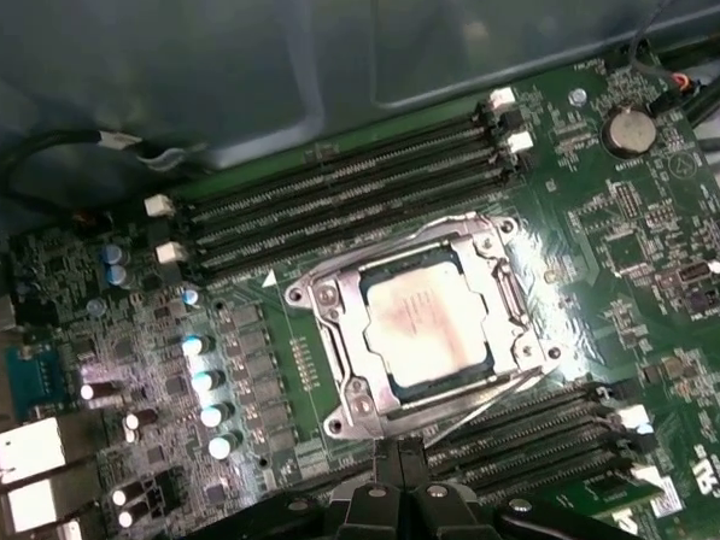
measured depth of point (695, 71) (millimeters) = 231
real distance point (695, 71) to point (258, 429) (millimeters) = 265
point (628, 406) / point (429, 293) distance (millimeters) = 85
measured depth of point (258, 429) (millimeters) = 193
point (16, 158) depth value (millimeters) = 150
